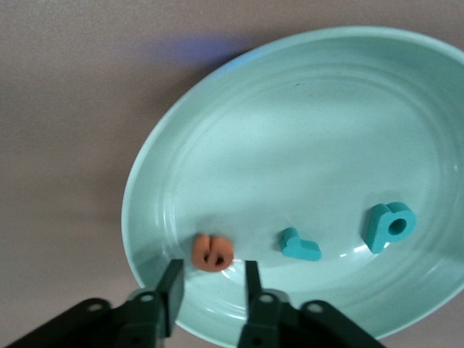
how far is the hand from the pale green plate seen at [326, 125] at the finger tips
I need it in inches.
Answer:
Distance is 4.1 inches.
